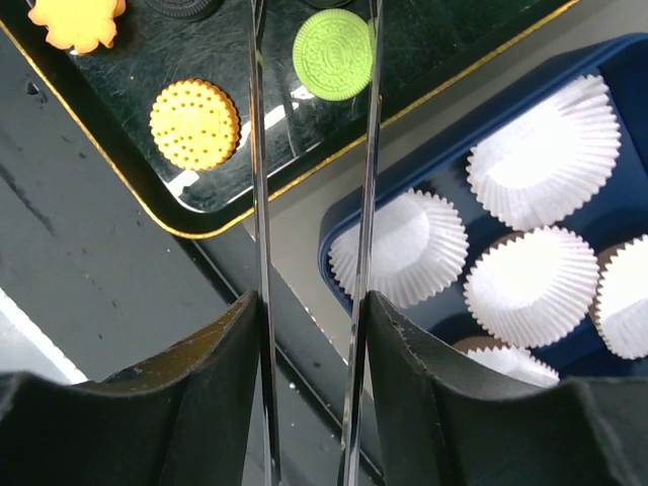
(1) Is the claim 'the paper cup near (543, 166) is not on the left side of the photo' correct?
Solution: yes
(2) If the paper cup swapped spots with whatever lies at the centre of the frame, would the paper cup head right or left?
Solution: left
